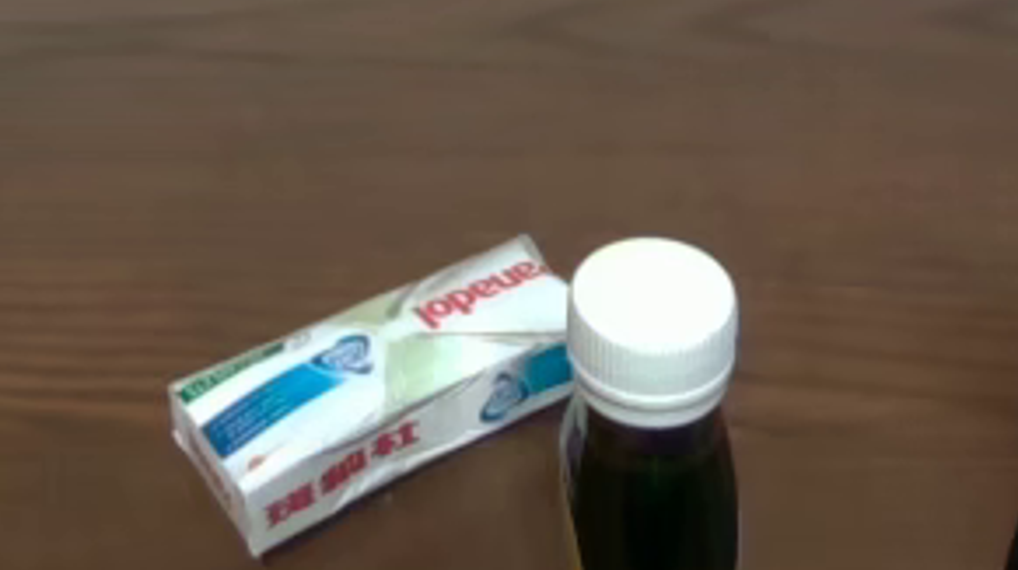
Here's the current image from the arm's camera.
Query: I need the white cap seen at x=655, y=295 at the white toothpaste box seen at x=320, y=414. Do I move it left or right in the picture?
Result: Left.
Query: Is the white cap seen at x=655, y=295 too wide relative to a 2 in gripper opening? Answer yes or no.
Result: No.
Query: Going by the image alone, is the white toothpaste box seen at x=320, y=414 on the right or the left of the bottle?
Result: Left.
